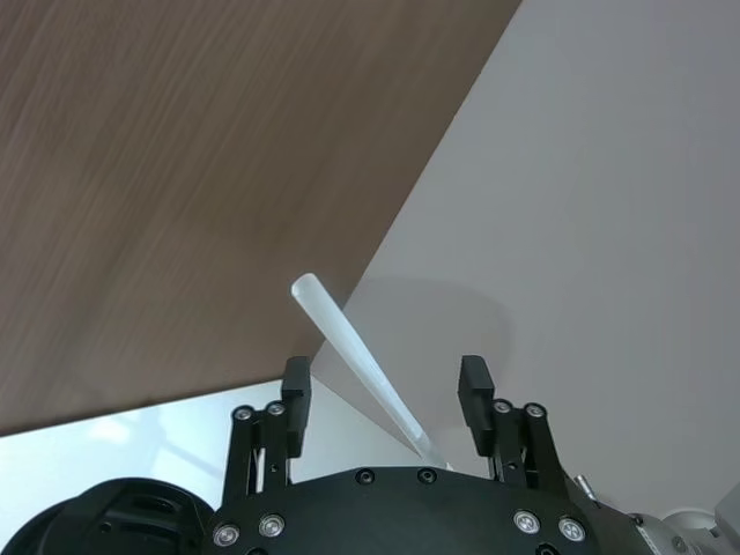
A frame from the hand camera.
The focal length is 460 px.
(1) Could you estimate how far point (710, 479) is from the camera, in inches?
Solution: The depth is 22.6 inches.
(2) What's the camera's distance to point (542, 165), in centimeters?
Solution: I'd say 64.2 centimeters.
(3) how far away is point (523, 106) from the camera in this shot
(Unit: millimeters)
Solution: Roughly 649 millimeters from the viewpoint.
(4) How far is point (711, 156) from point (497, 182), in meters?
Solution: I'd say 0.261 meters.
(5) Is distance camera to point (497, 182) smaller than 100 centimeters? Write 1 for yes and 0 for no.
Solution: 1
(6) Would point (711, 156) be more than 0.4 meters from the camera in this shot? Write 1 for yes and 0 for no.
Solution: 1
